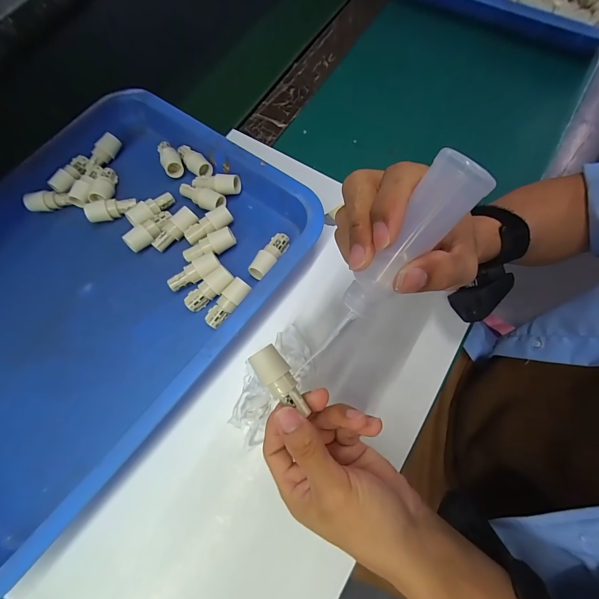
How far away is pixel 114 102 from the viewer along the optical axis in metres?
0.381

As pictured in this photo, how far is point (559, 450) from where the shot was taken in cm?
27.5

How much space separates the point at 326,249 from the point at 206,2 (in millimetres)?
718

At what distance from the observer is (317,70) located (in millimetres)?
431

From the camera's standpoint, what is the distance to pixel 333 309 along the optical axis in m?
0.333

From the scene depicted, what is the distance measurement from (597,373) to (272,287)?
0.284 metres

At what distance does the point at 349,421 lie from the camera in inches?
7.90

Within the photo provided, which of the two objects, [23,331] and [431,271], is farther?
[23,331]

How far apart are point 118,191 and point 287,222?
0.218 meters

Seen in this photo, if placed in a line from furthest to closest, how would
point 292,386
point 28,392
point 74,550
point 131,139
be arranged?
1. point 131,139
2. point 28,392
3. point 74,550
4. point 292,386

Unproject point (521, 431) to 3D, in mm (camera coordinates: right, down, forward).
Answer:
(221, 132, 312)

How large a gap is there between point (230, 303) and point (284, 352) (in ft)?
0.232

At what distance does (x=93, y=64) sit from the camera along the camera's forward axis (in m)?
0.580

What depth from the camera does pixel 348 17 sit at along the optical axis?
46.4 centimetres

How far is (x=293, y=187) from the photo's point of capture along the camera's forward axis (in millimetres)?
318

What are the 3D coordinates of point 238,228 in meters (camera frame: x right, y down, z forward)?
(-0.068, -0.078, 0.345)

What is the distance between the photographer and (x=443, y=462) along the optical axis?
418 mm

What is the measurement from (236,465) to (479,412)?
28.5cm

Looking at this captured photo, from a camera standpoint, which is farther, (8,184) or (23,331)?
(8,184)

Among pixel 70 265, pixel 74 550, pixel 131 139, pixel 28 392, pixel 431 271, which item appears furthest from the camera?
pixel 131 139

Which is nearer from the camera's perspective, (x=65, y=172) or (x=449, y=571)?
(x=449, y=571)

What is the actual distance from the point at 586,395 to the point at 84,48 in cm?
87.6

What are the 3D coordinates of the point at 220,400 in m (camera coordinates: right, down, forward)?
(-0.076, 0.097, 0.302)
